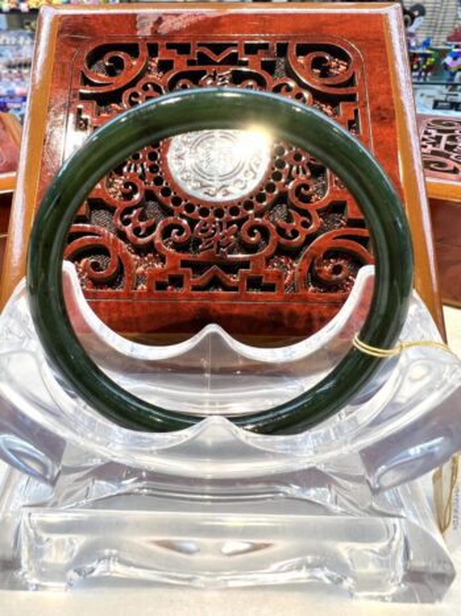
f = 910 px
distance from the circular carved medallion at pixel x=219, y=162 to the dark green bangle at pixel x=196, y=120 - 7.5 cm
the circular carved medallion at pixel x=219, y=162 minus the dark green bangle at pixel x=196, y=120 depth - 7.5 cm
straight-line distance the surface at x=71, y=455 to the surface at x=220, y=104 - 8.0 cm
true distance the surface at x=17, y=334 to the surface at x=252, y=111 - 7.4 cm
the surface at x=17, y=334 depth from viewpoint - 20.2 cm
camera range to the surface at x=252, y=111 - 17.0 cm
distance camera to the surface at x=220, y=104 - 17.0 cm
